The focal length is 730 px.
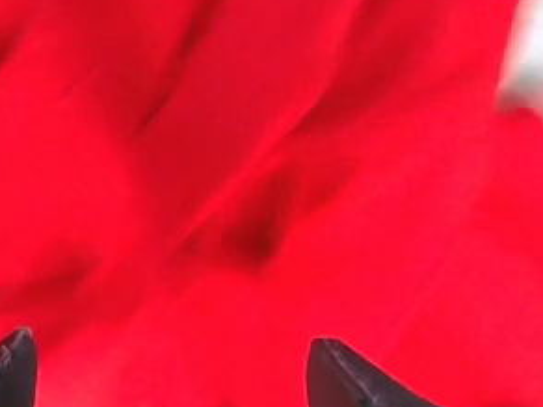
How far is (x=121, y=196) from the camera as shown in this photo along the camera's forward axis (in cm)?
20.9

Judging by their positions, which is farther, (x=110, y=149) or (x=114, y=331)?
(x=114, y=331)

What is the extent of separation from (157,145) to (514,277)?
0.369 ft

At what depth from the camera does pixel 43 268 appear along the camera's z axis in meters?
0.22

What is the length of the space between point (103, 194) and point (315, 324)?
2.94 inches

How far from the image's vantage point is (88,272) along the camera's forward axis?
0.721 feet

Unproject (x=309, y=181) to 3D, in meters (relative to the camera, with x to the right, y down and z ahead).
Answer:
(0.010, -0.006, 0.204)

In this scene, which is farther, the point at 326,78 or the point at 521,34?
the point at 521,34

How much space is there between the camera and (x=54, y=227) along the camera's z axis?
0.21 meters

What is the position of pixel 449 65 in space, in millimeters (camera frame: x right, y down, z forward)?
(46, -35, 198)

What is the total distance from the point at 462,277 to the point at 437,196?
0.03 m

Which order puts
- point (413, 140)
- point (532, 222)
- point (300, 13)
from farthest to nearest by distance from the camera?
point (532, 222) > point (413, 140) > point (300, 13)

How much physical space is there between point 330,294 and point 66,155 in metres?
0.09

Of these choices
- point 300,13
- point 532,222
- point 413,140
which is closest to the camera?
point 300,13

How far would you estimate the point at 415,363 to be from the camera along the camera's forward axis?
0.786 ft

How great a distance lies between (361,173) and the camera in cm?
20.1

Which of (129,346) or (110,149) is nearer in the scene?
(110,149)

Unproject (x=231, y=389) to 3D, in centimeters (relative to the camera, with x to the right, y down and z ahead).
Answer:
(-1.4, 6.3, 24.4)

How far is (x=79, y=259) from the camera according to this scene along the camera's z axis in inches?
8.59

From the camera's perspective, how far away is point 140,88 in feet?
0.64

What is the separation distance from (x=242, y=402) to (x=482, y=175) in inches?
4.21

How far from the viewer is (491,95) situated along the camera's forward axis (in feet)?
0.67

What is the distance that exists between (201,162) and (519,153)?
9.0 cm
